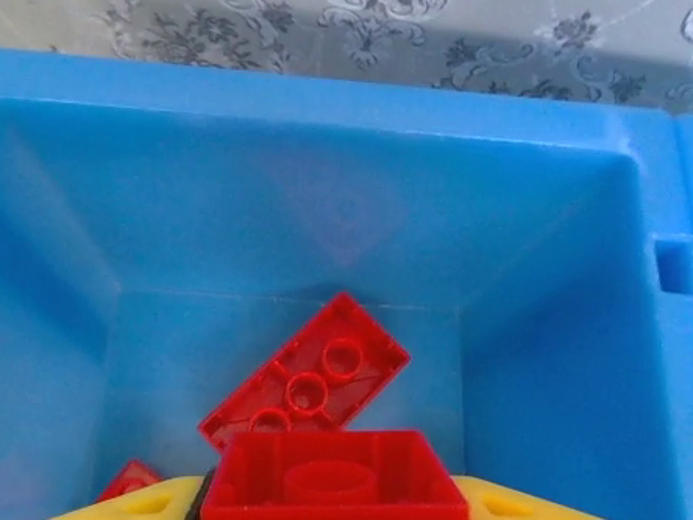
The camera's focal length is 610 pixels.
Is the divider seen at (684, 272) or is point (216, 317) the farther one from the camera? point (216, 317)
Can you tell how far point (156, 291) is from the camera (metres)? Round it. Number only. 0.21
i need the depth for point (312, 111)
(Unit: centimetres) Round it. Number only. 12
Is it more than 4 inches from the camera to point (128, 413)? Yes
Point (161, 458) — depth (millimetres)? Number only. 195
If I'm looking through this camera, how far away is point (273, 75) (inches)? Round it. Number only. 5
